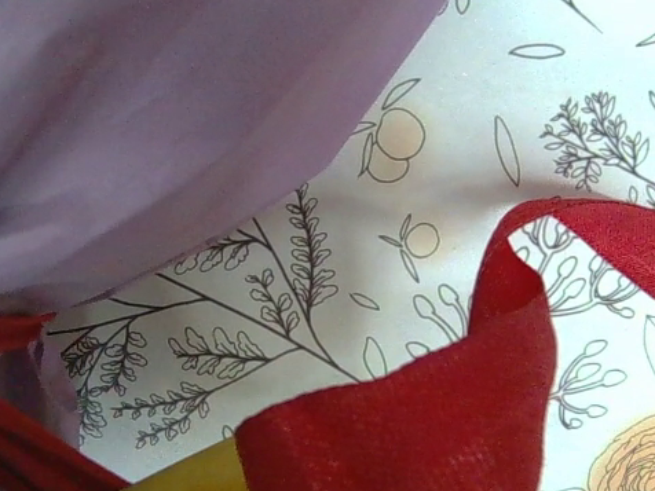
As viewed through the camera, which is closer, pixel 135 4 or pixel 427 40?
pixel 135 4

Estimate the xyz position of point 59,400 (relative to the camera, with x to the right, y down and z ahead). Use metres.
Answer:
(-0.047, 0.027, 0.090)

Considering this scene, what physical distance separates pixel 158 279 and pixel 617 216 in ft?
0.30

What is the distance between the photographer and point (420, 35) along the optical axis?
9.4 cm

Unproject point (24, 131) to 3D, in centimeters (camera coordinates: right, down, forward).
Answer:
(-4.2, -1.6, 7.1)

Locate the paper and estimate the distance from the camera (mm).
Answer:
(117, 95), 76 mm

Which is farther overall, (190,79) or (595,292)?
(595,292)

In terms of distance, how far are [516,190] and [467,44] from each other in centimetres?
2.9

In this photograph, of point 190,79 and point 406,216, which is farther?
point 406,216

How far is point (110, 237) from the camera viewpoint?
0.08m

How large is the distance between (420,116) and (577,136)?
33mm

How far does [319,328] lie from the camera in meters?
0.10

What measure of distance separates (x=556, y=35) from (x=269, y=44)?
55 mm

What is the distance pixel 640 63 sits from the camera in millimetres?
107

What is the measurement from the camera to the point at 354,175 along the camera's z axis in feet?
0.32

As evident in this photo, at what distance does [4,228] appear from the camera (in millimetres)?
73

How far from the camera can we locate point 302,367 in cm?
10.4

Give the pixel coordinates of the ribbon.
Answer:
[421, 466]

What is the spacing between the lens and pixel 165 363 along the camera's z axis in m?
0.10
